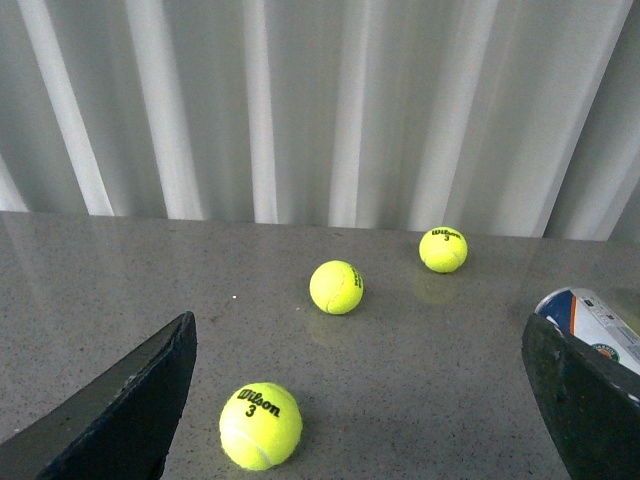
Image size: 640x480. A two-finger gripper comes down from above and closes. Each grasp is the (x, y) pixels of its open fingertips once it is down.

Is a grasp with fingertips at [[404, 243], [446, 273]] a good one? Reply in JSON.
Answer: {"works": false, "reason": "slips"}

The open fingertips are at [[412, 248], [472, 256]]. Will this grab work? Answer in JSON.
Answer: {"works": true}

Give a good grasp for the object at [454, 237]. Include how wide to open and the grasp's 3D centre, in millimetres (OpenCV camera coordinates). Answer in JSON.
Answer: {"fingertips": [[413, 249], [471, 255]], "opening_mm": 87, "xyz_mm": [185, 10, 600]}

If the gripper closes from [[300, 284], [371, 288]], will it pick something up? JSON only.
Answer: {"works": true}

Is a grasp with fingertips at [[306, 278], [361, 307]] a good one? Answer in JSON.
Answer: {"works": true}

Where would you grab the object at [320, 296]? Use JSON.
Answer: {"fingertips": [[304, 290], [368, 290]]}

